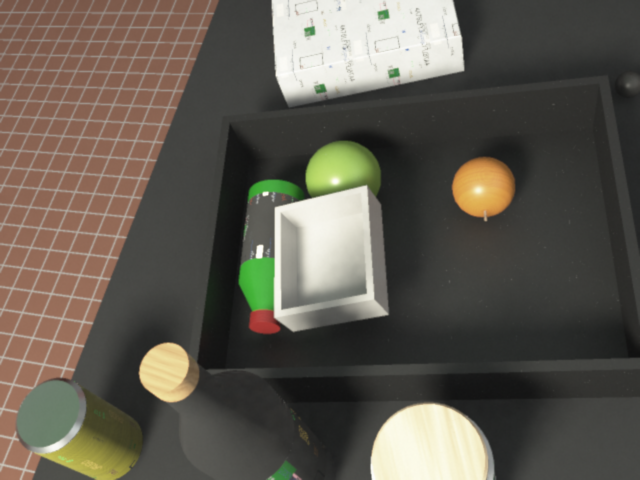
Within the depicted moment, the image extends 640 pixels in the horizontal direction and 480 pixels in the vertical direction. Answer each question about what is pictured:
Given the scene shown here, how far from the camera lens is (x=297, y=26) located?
0.88m

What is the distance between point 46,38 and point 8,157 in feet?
1.46

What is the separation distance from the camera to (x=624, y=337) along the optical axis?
673mm

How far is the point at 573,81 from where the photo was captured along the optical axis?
0.73m

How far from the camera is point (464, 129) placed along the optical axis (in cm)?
79.9

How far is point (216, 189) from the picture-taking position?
76.9cm

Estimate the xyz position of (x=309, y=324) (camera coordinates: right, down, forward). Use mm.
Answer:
(-10, 78, 689)

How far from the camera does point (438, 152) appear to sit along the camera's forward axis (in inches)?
32.11

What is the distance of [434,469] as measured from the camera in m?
0.52

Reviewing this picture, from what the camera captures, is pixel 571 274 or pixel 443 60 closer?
pixel 571 274

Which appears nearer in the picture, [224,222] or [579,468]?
[579,468]

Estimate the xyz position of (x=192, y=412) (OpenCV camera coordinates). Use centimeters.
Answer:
(-7.8, 10.6, 45.4)

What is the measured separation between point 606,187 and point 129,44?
176.5 cm

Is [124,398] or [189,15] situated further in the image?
[189,15]

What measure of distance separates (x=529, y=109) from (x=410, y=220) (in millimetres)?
167

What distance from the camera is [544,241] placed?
2.415 feet

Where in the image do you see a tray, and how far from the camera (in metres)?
(330,260), 0.717 metres

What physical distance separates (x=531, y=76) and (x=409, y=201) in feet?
0.69
